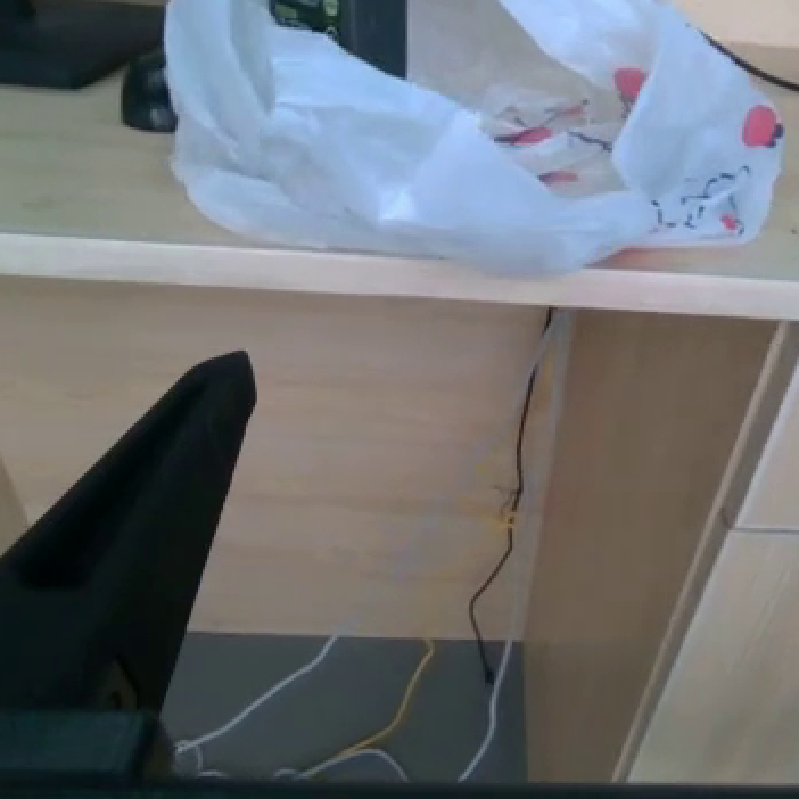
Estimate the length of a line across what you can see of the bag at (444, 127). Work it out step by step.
True span ~ 28.8 cm
Endpoints: (178, 127), (781, 127)
Apparent span = 781 - 178 = 603 px
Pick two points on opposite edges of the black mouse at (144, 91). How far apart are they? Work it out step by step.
True span ~ 3.8 cm
Endpoints: (138, 59), (152, 131)
Apparent span = sqrt((152 - 138)**2 + (131 - 59)**2) = 73 px
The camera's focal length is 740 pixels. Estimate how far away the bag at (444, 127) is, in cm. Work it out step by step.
Depth = focal length * true span / apparent span = 740 * 28.8 / 603 = 35.3 cm
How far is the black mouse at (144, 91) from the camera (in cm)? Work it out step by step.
Depth = focal length * true span / apparent span = 740 * 3.8 / 73 = 38.5 cm
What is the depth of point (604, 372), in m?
0.65
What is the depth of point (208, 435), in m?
0.11
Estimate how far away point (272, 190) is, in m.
0.29
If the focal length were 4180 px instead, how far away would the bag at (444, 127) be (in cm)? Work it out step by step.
Depth = focal length * true span / apparent span = 4180 * 28.8 / 603 = 199.6 cm
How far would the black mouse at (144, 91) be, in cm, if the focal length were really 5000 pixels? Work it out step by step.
Depth = focal length * true span / apparent span = 5000 * 3.8 / 73 = 260.3 cm
